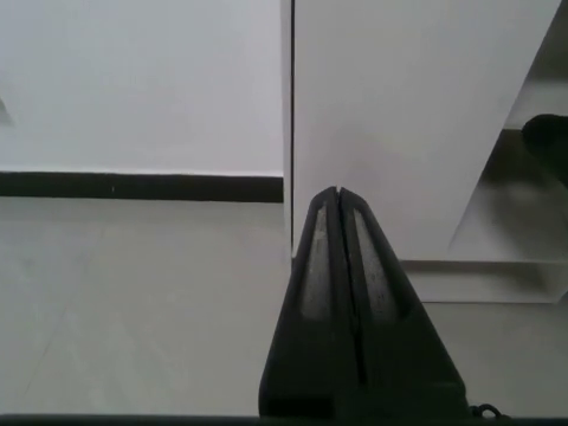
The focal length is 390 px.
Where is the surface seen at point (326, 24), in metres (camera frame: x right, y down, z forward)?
(0.037, -0.163, 0.333)

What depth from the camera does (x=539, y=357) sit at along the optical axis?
1.992 ft

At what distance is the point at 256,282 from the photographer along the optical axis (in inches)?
26.40

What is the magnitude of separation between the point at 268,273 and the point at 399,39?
1.474 feet

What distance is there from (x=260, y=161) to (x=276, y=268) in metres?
0.200

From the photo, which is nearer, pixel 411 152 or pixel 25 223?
pixel 411 152

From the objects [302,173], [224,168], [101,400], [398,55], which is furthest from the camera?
[224,168]

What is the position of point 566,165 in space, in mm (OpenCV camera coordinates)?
(268, -46, 349)

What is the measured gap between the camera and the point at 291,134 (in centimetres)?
41.0

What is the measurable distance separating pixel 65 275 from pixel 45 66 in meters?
0.343

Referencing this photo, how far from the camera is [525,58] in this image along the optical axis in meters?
0.347

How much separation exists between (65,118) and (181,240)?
28.6cm

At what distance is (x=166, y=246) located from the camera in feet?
2.354

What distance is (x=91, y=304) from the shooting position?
0.650m

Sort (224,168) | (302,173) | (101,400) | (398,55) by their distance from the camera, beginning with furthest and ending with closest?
(224,168) → (101,400) → (302,173) → (398,55)

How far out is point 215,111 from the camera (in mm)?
663

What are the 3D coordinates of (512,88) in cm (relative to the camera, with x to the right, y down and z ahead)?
(22.6, -12.4, 36.8)

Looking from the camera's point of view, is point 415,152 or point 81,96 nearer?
point 415,152

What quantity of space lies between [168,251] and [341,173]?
0.397m

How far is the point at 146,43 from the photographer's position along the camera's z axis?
59.6 cm

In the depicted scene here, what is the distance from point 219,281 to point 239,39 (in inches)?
15.38

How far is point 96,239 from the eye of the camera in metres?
0.730

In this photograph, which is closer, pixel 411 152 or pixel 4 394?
pixel 411 152
